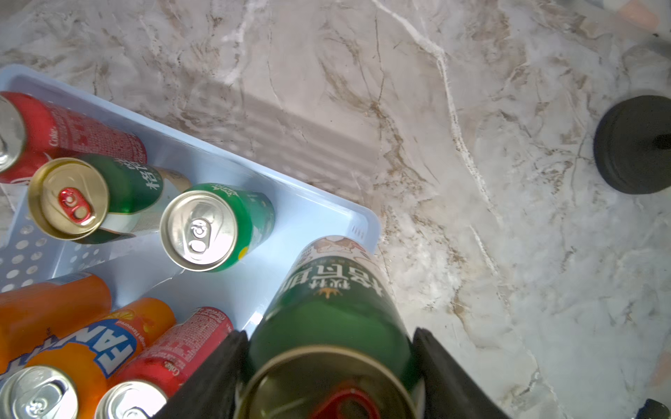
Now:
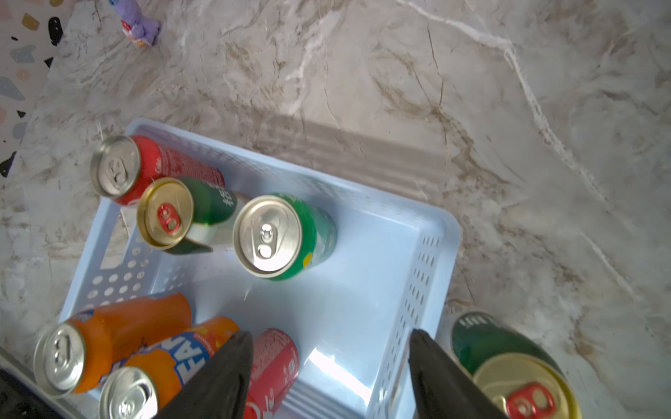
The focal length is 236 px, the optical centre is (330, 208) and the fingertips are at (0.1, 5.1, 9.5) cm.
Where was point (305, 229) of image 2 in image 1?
[241, 226]
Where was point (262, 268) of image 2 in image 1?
[195, 261]
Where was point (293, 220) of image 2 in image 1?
[229, 216]
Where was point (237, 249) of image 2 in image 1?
[166, 242]
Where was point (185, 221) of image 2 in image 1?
[98, 210]
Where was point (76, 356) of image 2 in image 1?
out of view
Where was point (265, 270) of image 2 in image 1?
[197, 263]
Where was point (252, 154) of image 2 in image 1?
[181, 136]
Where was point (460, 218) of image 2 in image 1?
[385, 208]
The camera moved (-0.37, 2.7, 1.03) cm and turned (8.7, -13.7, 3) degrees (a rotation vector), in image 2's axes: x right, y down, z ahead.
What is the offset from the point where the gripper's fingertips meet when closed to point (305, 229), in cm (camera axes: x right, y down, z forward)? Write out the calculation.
Match in image 1: (241, 226)
Lens distortion: small
With the camera's turn undone = (241, 226) rotated by (-8.7, 13.7, -3) degrees = (302, 264)
Parallax in y = 264 − 229 = 35 px
Pixels from centre = 264 − 208 = 56 px
Depth = (focal length × move down − pixels from centre × move ahead) / parallax = (236 × 2.7 − 56 × 1.03) / 35 = (637.2 − 57.68) / 35 = 579.52 / 35 = 16.6 cm
Right of the camera = (x − centre x) × depth / focal length = (305 − 330) × 16.6 / 236 = -1.8 cm
Down from the camera = (y − centre y) × depth / focal length = (229 − 208) × 16.6 / 236 = 1.5 cm
Offset = (right, down, depth) − fingertips = (-1.8, 1.5, 16.6) − (0.1, 5.1, 9.5) = (-1.9, -3.6, 7.1) cm
Between the fingers? no
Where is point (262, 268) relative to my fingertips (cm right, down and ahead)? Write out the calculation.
Match in image 1: (195, 261)
Lens distortion: small
With the camera's turn undone = (195, 261) rotated by (-8.7, 13.7, -3) degrees = (261, 298)
Parallax in y = 298 − 268 = 30 px
Pixels from centre = 298 − 208 = 90 px
Depth = (focal length × move down − pixels from centre × move ahead) / parallax = (236 × 2.7 − 90 × 1.03) / 30 = (637.2 − 92.7) / 30 = 544.5 / 30 = 18.1 cm
Right of the camera ≈ -5.2 cm
Down from the camera ≈ 4.3 cm
Offset = (right, down, depth) − fingertips = (-5.2, 4.3, 18.1) − (0.1, 5.1, 9.5) = (-5.3, -0.8, 8.6) cm
Between the fingers? no
